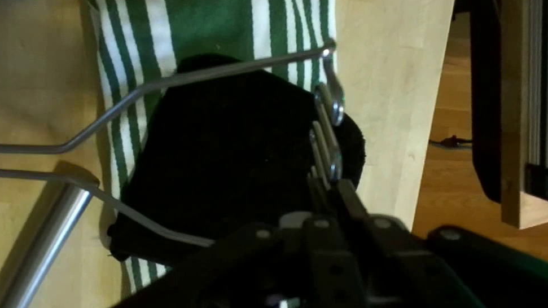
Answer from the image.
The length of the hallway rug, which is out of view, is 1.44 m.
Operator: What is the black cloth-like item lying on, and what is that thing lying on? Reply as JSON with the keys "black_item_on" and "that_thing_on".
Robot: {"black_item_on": "green and white striped cloth", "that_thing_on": "light wooden surface"}
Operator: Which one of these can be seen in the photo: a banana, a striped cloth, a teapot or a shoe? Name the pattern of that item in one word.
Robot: Striped
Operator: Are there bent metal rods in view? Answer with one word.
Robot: Yes
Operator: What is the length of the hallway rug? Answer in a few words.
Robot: 1.44 m
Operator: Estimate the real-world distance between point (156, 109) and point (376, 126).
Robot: 17.7 centimeters.
